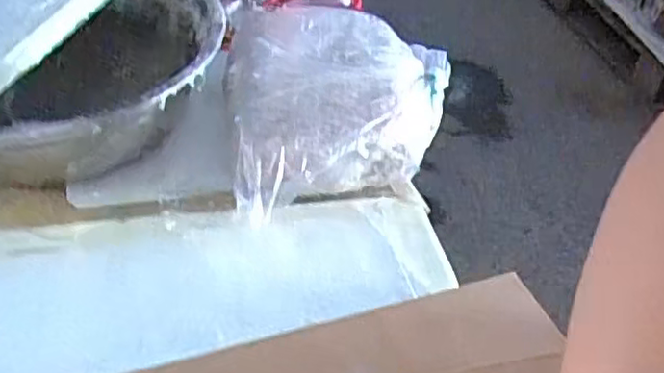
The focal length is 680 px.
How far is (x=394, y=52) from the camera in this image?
46.7 centimetres

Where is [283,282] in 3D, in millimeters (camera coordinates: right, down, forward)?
(-28, 56, 395)

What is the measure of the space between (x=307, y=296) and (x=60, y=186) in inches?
7.08

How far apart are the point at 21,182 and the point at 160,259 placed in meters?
0.113

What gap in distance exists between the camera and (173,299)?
1.256 ft

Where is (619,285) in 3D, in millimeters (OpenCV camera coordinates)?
(123, 42, 285)

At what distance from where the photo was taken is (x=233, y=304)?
38.2 centimetres

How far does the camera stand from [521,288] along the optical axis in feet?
1.251

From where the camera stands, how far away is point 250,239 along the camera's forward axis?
415 millimetres

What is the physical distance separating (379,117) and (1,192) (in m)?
0.243

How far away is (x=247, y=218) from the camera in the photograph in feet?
1.370

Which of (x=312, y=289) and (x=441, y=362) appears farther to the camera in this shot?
(x=312, y=289)

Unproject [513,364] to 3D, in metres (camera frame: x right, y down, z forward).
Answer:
(0.090, 0.089, 0.332)

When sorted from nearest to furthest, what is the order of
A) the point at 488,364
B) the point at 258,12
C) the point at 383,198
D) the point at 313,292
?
the point at 488,364 → the point at 313,292 → the point at 383,198 → the point at 258,12

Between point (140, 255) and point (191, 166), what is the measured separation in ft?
0.249

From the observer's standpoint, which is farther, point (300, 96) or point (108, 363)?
point (300, 96)

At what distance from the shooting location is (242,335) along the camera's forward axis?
0.366 meters

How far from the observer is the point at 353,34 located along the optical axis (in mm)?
476

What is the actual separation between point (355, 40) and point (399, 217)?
128 millimetres

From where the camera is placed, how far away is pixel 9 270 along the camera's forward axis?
0.392 metres

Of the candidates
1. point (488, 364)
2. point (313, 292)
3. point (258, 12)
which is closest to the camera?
point (488, 364)

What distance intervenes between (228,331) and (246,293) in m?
0.026

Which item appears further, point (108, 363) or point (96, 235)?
point (96, 235)
